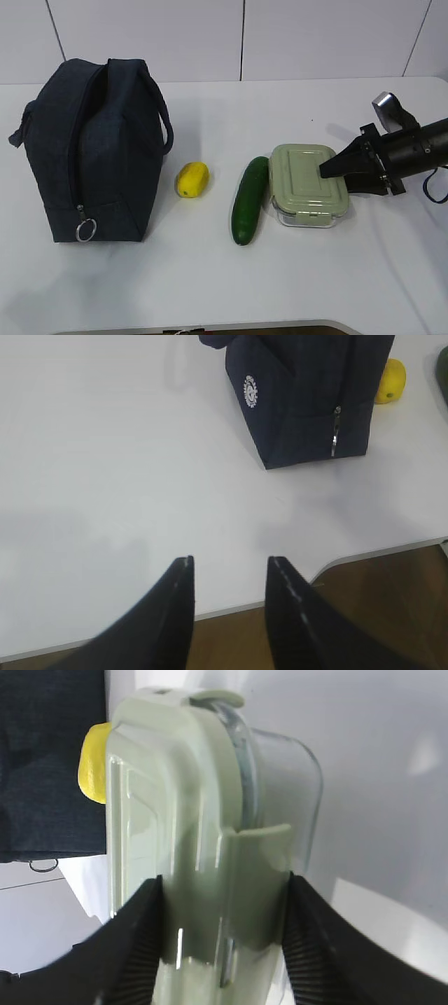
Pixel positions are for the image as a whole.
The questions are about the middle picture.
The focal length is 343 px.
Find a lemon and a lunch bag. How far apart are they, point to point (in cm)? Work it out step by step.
Lemon: at (391, 382), depth ~ 45.2 cm
Lunch bag: at (308, 398), depth ~ 32.6 cm
Offset in the image plane ~ 14.9 cm
Depth offset = 45.2 - 32.6 = 12.6 cm
Straight-line distance = sqrt(offset in the image plane**2 + depth offset**2) = sqrt(14.9**2 + 12.6**2) = 19.5 cm
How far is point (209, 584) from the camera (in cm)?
34.9
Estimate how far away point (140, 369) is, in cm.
53.1
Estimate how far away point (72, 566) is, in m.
0.362
